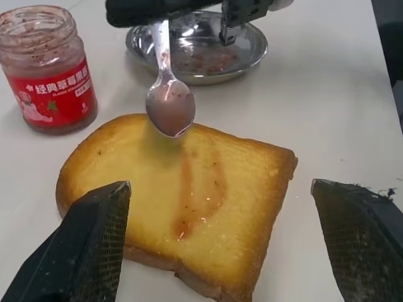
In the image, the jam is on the left.
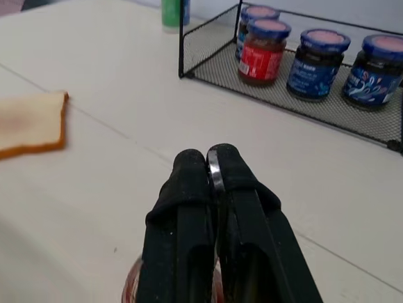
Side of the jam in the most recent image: right.
